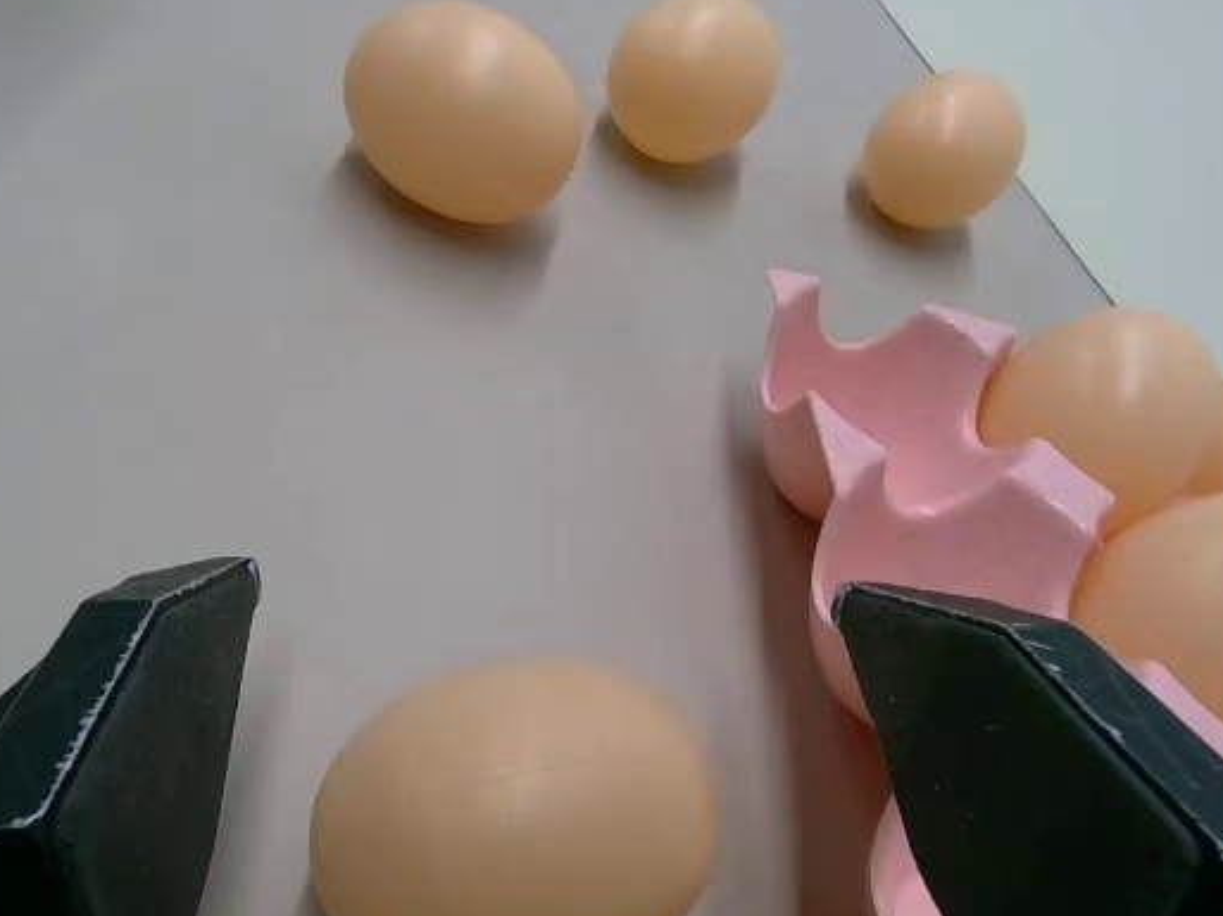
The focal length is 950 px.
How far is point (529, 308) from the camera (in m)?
0.196
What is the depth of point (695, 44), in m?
0.215
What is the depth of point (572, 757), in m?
0.109
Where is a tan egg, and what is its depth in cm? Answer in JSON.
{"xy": [522, 817], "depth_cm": 10.3}
